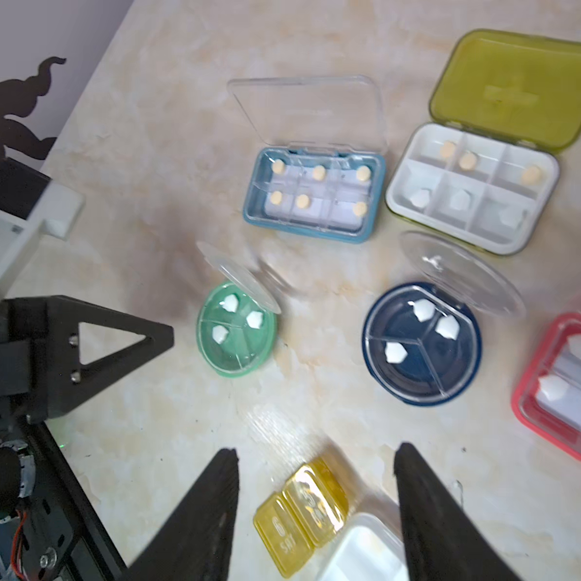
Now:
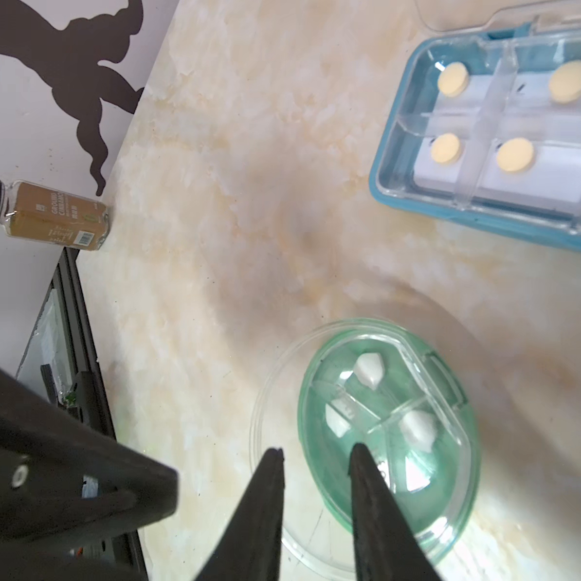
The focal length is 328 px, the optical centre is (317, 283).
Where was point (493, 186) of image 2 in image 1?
[296, 214]
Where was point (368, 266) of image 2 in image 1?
[246, 257]
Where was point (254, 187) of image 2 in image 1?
[170, 218]
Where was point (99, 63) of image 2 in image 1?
[5, 116]
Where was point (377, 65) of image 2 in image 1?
[244, 153]
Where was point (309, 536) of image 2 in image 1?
[224, 408]
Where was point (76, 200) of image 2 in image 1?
out of view
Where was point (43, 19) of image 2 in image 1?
out of view
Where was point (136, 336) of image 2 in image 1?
hidden
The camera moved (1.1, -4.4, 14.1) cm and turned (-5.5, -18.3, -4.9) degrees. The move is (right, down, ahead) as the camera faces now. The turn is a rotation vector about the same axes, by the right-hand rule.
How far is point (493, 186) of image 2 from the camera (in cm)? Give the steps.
In image 1: (296, 214)
Lens distortion: small, but non-square pixels can throw off triangulation
Estimated depth ≈ 12.2 cm
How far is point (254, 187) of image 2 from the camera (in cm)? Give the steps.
In image 1: (170, 218)
Lens distortion: small, but non-square pixels can throw off triangulation
Estimated depth ≈ 22.2 cm
